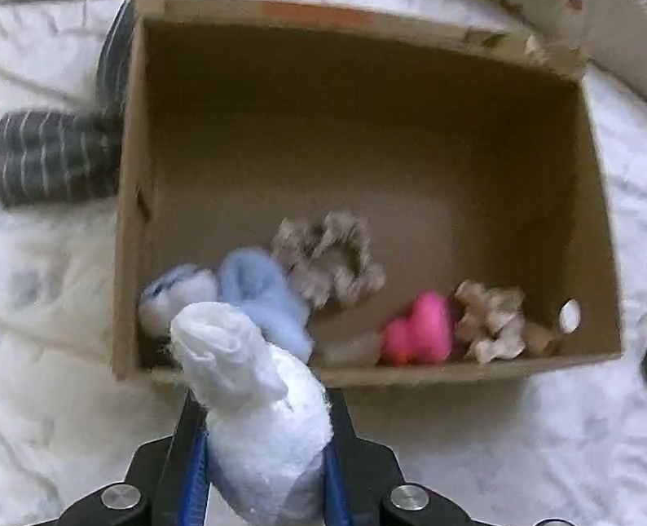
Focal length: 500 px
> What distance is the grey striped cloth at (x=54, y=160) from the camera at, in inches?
Looks like 13 in.
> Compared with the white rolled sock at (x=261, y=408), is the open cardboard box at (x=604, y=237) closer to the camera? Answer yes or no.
No.
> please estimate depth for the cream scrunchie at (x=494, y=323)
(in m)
Approximately 0.32 m.
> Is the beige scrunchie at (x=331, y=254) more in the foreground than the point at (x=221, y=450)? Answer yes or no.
No.
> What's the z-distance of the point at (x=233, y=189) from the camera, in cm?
I'd estimate 33 cm.
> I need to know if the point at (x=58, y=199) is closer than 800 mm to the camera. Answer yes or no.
Yes.
